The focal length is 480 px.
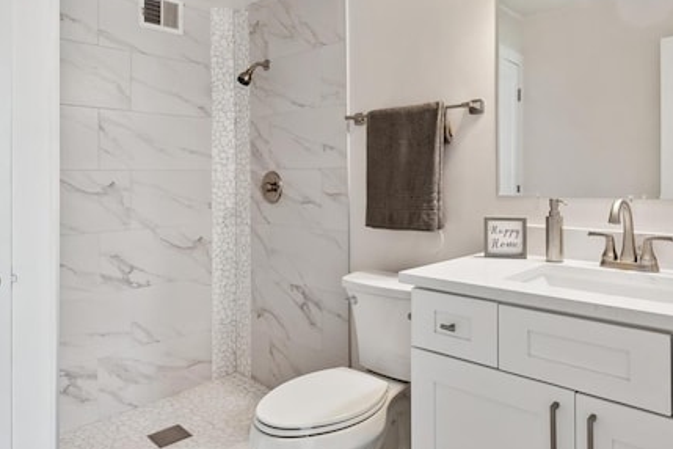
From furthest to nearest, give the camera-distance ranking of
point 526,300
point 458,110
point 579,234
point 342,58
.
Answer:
1. point 342,58
2. point 458,110
3. point 579,234
4. point 526,300

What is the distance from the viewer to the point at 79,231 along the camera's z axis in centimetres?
235

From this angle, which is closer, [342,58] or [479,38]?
[479,38]

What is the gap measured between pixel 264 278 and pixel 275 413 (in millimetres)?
1243

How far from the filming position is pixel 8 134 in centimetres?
128

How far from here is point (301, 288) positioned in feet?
8.07

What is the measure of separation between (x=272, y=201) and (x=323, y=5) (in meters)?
1.03

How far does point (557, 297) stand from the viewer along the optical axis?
1.04m

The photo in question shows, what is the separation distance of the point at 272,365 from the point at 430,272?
157 cm

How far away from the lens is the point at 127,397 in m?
2.53

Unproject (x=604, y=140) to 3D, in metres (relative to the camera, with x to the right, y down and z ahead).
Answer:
(0.84, -0.26, 1.43)

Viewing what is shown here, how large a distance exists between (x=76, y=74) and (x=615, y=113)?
7.45ft

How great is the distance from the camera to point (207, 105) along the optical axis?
271 centimetres

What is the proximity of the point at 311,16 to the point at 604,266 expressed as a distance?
1755mm

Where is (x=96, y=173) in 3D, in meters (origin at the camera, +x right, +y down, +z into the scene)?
(-1.14, -0.25, 2.38)

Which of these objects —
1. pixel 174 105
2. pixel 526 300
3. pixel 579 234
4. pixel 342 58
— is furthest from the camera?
pixel 174 105

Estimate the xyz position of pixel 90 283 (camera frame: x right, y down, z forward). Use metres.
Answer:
(-1.16, 0.27, 2.40)

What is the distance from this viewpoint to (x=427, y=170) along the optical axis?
1.81m

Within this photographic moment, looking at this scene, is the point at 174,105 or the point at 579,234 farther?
the point at 174,105

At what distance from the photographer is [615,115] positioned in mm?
1406

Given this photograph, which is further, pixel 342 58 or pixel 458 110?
pixel 342 58

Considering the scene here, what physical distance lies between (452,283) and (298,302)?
1.36 meters

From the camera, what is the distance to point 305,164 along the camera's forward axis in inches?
94.8
